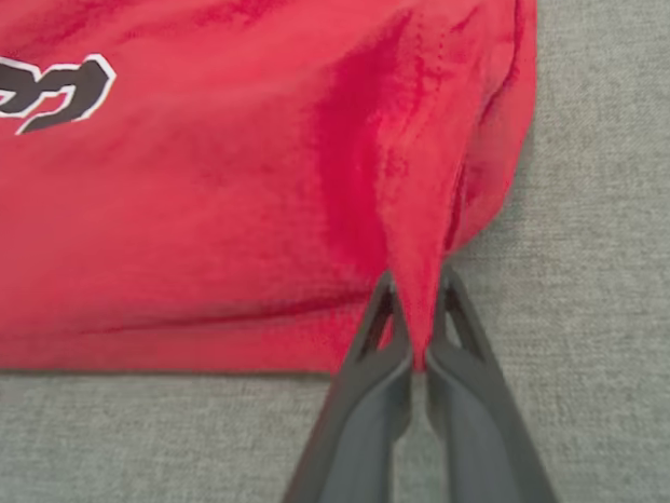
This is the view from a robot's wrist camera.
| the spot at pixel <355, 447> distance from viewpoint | 2.7 in |
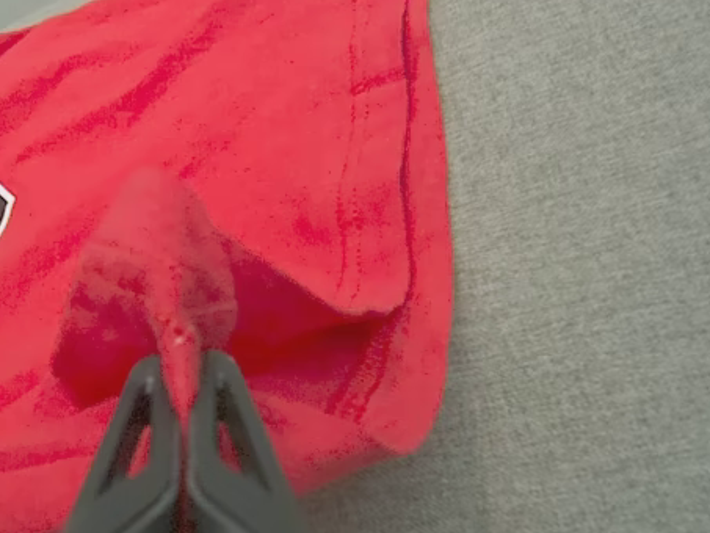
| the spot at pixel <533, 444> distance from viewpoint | 6.5 in |
